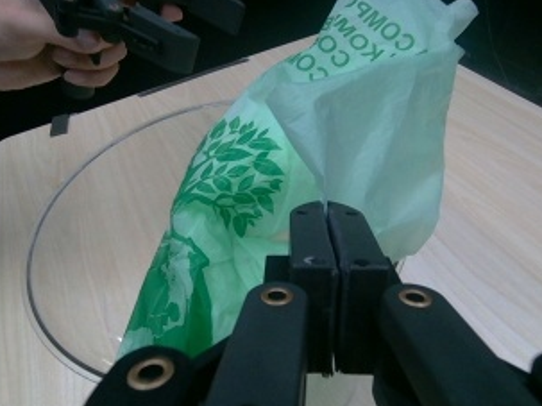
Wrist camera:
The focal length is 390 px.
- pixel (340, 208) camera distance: 10.9 centimeters
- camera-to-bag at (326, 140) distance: 11.6 centimeters
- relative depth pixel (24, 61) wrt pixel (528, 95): -122.6 centimeters
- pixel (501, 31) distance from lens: 142.5 centimeters
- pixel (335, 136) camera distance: 11.9 centimeters
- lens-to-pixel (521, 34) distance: 139.1 centimeters
